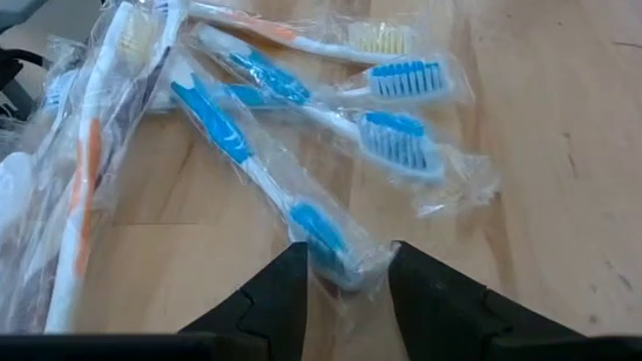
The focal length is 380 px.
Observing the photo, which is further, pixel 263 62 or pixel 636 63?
pixel 263 62

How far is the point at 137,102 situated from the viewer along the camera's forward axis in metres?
0.158

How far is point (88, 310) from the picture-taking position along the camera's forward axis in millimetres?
118

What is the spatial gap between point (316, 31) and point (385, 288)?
13.0 centimetres

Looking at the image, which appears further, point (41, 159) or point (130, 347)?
point (41, 159)

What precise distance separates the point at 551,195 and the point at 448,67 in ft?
0.209

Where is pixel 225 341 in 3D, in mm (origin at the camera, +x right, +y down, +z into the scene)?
(-9, 16, 36)

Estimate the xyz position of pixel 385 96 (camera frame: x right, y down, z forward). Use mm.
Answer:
(24, -32, 146)

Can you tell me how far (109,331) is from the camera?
0.366ft

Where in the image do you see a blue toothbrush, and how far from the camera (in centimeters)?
(222, 125), 14.6 centimeters

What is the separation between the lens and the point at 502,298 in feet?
0.230

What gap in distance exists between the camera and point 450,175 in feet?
0.390

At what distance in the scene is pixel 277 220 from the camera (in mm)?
124

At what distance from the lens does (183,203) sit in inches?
5.39

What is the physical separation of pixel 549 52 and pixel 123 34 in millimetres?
173

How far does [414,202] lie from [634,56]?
9.4 centimetres

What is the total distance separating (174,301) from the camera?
0.113 m

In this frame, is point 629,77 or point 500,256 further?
point 629,77
